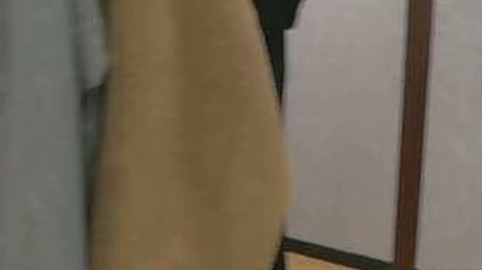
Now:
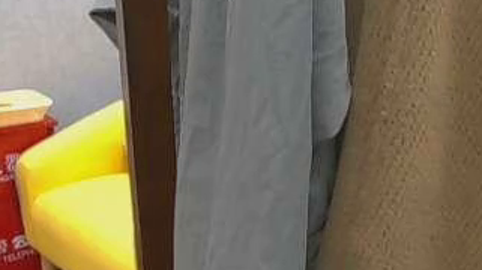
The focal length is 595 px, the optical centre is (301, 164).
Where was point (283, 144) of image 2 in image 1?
[56, 90]
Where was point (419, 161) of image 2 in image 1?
[160, 101]
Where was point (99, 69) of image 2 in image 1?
out of view
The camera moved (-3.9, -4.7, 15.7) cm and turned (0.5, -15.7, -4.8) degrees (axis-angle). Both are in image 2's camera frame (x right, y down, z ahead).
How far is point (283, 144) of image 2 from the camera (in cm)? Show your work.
In image 1: (56, 90)
Lens distortion: small
Corrected for the turn = (56, 90) rotated by (-0.5, 15.7, 4.8) degrees = (237, 88)
Shift in y = 88 - 144 = -56 px
Pixels from centre = 88 - 164 = -76 px
Depth = (focal length * move down - pixels from centre * move ahead) / shift = (595 * (-4.7) - (-76) * 15.7) / (-56) = (-2796.5 - (-1193.2)) / (-56) = -1603.3 / (-56) = 28.6 cm
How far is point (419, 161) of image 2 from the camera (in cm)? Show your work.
In image 1: (160, 101)
Lens distortion: small
Corrected for the turn = (160, 101) rotated by (-0.5, 15.7, 4.8) degrees = (331, 103)
Shift in x = 331 - 419 = -88 px
Pixels from centre = 331 - 301 = 30 px
Depth = (focal length * move right - pixels from centre * move ahead) / shift = (595 * (-3.9) - 30 * 15.7) / (-88) = (-2320.5 - 471) / (-88) = -2791.5 / (-88) = 31.7 cm
